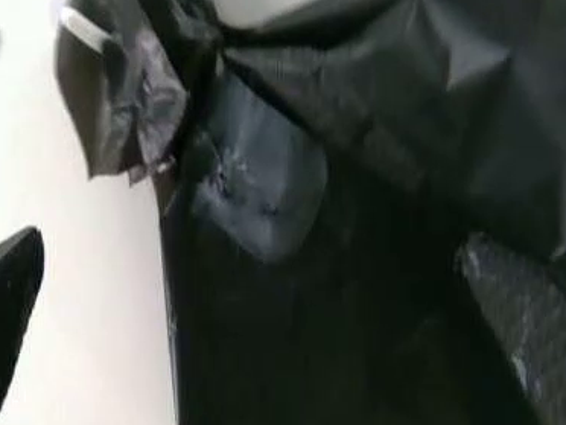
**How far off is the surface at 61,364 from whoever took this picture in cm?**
~29.8 cm

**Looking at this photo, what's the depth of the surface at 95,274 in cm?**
~27.4 cm

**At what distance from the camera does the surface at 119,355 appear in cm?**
~29.0 cm

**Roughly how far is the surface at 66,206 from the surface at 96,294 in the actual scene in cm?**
~4.4 cm

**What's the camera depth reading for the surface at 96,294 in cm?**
~27.8 cm

